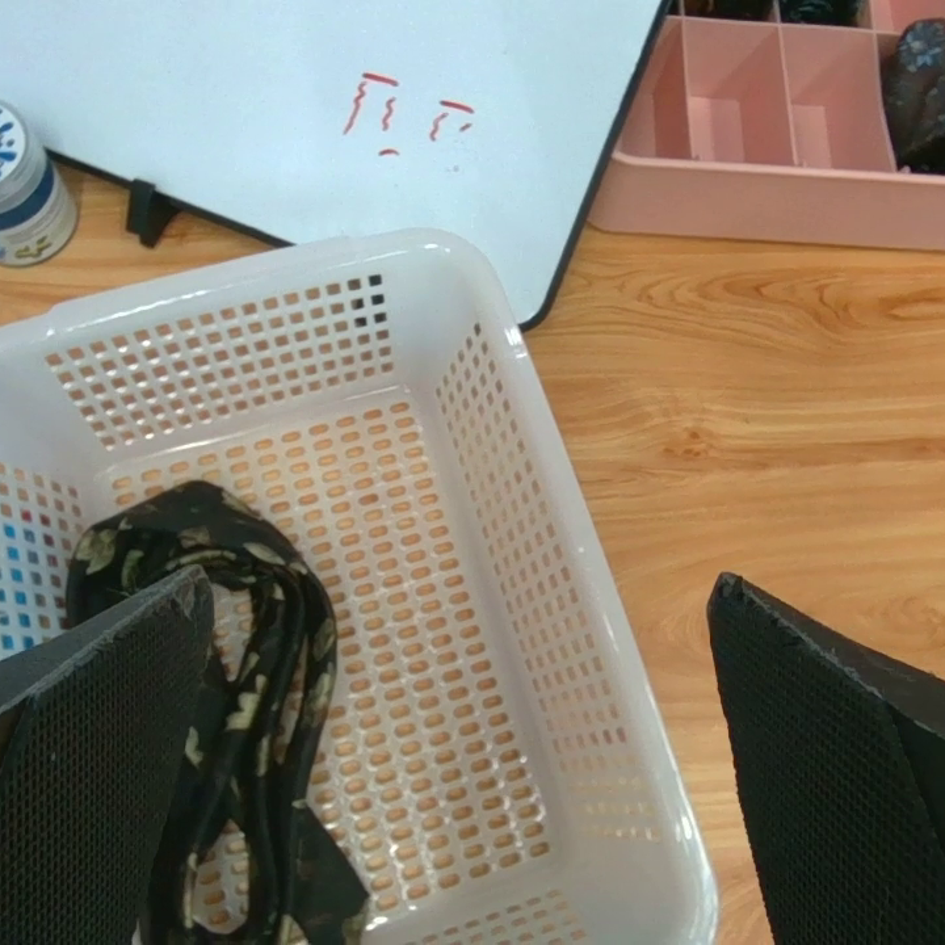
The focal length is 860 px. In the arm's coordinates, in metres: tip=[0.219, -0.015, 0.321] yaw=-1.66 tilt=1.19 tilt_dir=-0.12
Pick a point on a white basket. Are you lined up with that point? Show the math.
White basket: pixel (222, 295)
Going straight down, the gripper lands at: (421, 701)
Error right in the image: about -0.098 m
Error up in the image: about 0.175 m
Image right, in the arm's axes = (cos(yaw), sin(yaw)) = (cos(-1.66), sin(-1.66)) = (-0.089, -0.996)
Image up, in the arm's axes = (-sin(yaw), cos(yaw)) = (0.996, -0.089)
Move = error right * image right + error up * image up = -0.098 * (-0.089, -0.996) + 0.175 * (0.996, -0.089) = (0.183, 0.082) m
Goal = tip + move = (0.219, -0.015) + (0.183, 0.082) = (0.402, 0.067) m
Length of the move = sqrt(0.183^2 + 0.082^2) = 0.201 m
Lined up (within 0.02 m)? 0.201 >= 0.02, so no
